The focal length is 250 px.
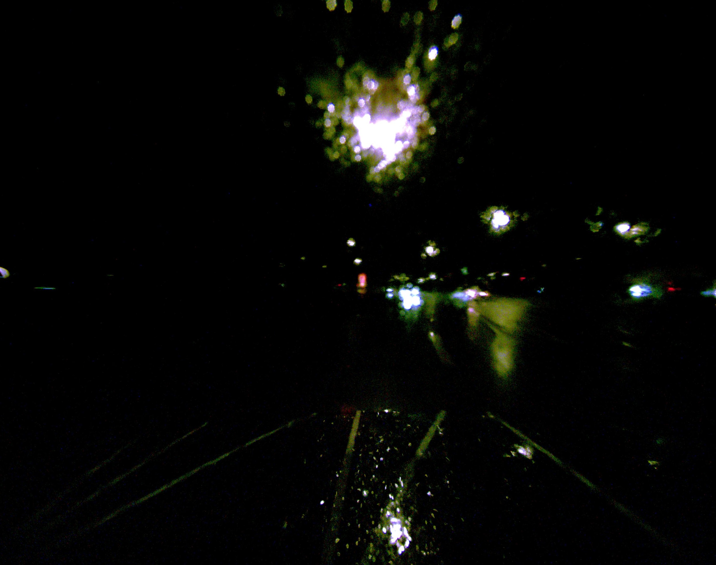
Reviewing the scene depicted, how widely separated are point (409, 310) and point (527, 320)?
20.5 feet

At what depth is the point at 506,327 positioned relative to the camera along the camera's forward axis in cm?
920

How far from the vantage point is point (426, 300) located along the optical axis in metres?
26.2

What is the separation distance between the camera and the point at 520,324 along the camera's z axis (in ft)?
32.2

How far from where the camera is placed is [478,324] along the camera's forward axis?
10.1m

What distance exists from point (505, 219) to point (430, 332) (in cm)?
3208

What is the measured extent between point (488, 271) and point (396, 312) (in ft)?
88.6

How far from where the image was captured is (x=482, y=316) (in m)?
12.7

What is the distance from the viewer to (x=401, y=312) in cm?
1475

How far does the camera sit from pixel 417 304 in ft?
68.8

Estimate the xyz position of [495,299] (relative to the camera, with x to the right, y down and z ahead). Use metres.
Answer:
(14.44, 1.46, 26.65)

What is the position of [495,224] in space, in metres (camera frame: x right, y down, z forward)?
(18.78, -8.43, 34.68)

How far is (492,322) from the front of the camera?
10.9m

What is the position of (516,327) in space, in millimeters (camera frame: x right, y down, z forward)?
(5823, 1564, 9315)

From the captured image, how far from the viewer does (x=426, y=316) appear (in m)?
12.6
